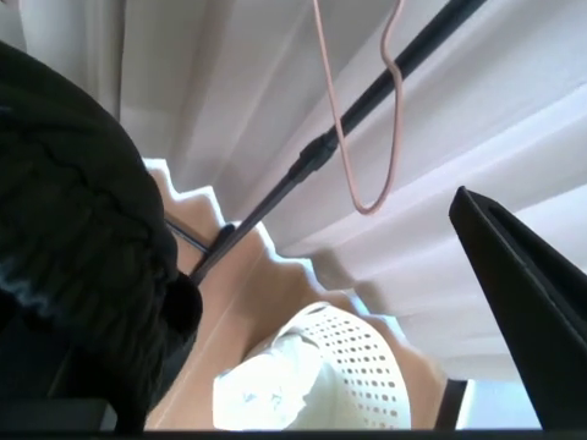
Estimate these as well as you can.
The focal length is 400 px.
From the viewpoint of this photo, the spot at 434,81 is 63.0 cm away.
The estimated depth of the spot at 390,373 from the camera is 107.6 cm.
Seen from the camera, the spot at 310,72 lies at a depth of 69.3 cm.
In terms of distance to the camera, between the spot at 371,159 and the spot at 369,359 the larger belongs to the spot at 369,359.
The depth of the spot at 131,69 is 86.4 cm.
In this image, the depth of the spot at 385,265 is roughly 105.3 cm.
